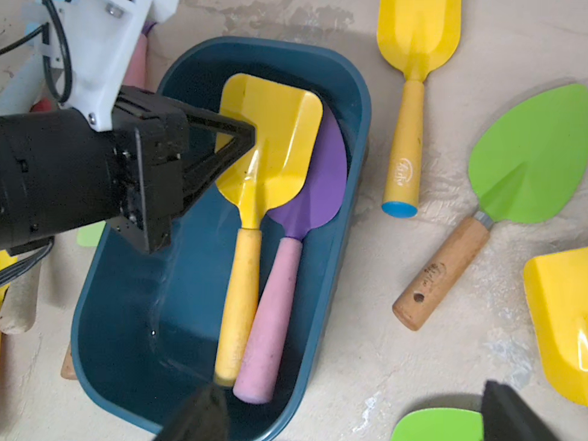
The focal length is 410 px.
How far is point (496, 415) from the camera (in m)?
0.087
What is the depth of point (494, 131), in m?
0.312
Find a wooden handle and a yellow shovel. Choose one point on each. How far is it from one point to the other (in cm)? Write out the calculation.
Wooden handle: at (438, 276), depth ≈ 26.7 cm
Yellow shovel: at (419, 22), depth ≈ 34.4 cm
Offset across the image ≈ 18.3 cm
Depth offset = 34.4 - 26.7 = 7.7 cm
Distance = sqrt(offset across the image^2 + depth offset^2) = sqrt(18.3^2 + 7.7^2) = 19.9 cm
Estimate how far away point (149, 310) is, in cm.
32.2
